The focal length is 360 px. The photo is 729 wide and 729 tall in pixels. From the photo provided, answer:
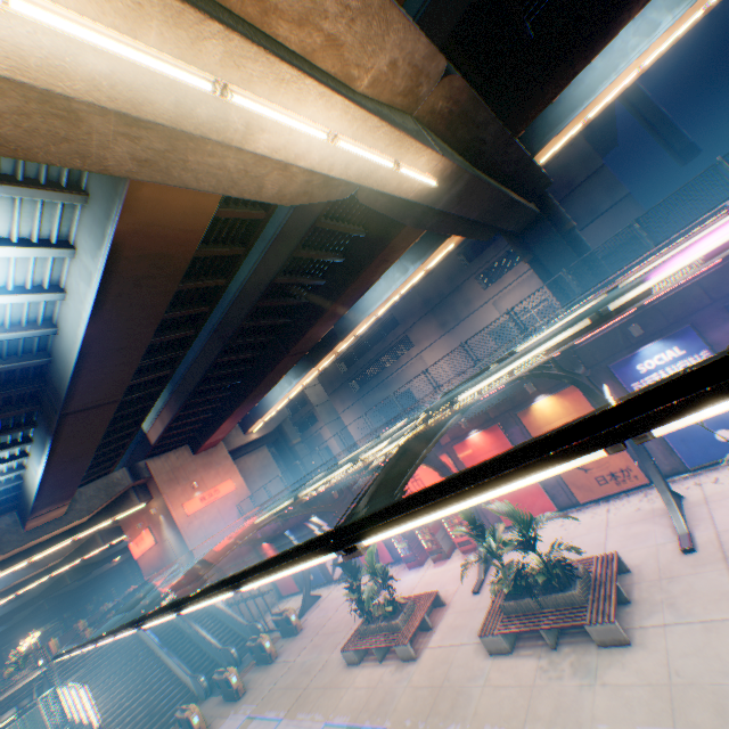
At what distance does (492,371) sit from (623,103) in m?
61.4

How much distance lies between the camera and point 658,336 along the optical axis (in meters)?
12.4

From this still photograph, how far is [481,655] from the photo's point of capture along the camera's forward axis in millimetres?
10773

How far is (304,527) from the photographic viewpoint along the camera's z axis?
26031 millimetres

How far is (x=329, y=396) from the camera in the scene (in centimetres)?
5062

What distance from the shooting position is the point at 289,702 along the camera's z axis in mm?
14672

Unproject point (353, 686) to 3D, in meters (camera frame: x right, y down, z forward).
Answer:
(-0.39, 11.58, 13.12)

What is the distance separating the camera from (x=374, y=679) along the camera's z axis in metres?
12.8

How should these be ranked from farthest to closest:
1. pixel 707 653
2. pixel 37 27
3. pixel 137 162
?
pixel 707 653 > pixel 137 162 > pixel 37 27

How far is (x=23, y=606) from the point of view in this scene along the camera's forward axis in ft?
151

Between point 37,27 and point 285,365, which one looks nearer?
point 37,27

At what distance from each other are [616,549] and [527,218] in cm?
1660

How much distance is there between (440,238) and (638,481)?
14.8 meters

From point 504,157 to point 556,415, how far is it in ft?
33.3

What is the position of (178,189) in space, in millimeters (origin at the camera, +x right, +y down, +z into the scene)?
(-4084, -3834, 7992)

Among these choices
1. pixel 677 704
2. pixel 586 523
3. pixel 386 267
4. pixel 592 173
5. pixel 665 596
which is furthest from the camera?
pixel 592 173

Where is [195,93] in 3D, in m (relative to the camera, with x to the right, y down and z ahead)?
(-2.36, -3.77, 5.08)

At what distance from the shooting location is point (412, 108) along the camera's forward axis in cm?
992

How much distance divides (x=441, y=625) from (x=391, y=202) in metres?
15.4

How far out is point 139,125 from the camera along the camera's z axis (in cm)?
563

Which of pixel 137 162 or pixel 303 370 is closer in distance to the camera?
pixel 137 162

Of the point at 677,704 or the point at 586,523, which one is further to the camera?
the point at 586,523

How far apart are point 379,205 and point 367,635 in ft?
54.1
